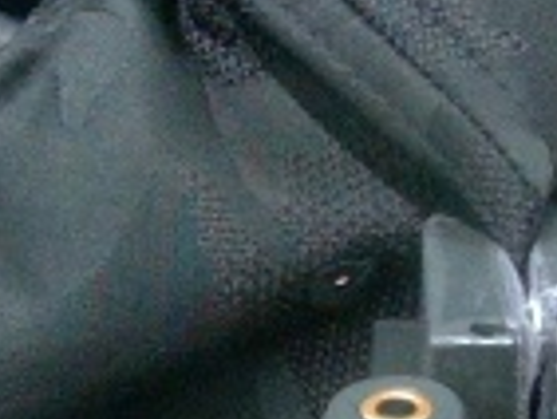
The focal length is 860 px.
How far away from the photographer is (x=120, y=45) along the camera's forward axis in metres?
0.135

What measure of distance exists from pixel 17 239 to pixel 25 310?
0.014 m

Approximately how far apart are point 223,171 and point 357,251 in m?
0.021

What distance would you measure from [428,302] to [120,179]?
53 millimetres

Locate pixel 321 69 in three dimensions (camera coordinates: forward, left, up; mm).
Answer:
(117, -6, 19)

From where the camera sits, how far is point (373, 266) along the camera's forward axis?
0.116 m

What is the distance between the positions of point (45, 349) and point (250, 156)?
0.121 ft

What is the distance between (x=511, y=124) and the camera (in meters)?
0.111

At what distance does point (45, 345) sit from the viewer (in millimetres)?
109

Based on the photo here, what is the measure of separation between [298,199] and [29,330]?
0.037m

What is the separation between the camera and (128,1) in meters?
0.139

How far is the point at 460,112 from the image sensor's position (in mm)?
110

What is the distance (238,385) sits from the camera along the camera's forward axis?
121mm

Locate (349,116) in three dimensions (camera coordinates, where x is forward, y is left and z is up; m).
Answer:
(0.119, -0.010, 0.013)

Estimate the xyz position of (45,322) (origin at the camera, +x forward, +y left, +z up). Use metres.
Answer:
(0.110, 0.028, -0.014)

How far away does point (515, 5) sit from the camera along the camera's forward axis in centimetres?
12.3

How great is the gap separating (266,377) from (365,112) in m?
0.039

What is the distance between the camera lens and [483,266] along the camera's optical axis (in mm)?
94
